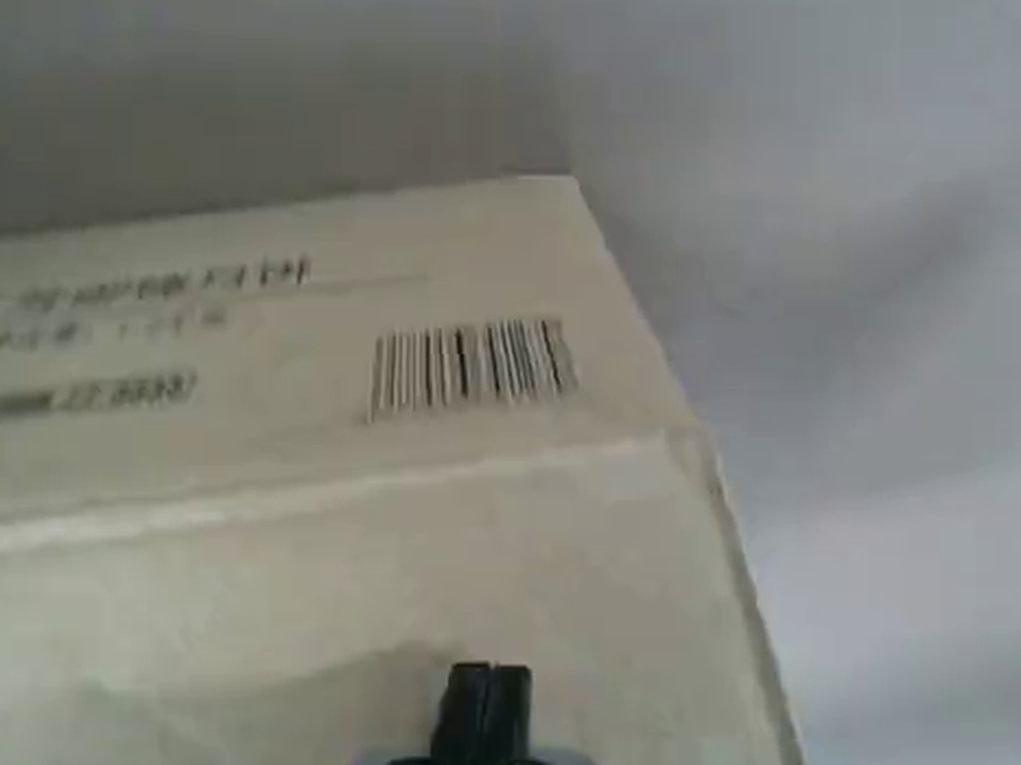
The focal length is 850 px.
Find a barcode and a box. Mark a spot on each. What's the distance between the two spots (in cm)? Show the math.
Barcode: at (514, 359), depth ≈ 22.5 cm
Box: at (193, 484), depth ≈ 18.9 cm
Offset across the image ≈ 7.7 cm
Depth offset = 22.5 - 18.9 = 3.6 cm
Distance = sqrt(offset across the image^2 + depth offset^2) = sqrt(7.7^2 + 3.6^2) = 8.5 cm
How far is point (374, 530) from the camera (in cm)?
17.9
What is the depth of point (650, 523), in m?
0.18
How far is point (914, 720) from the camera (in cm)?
62.5
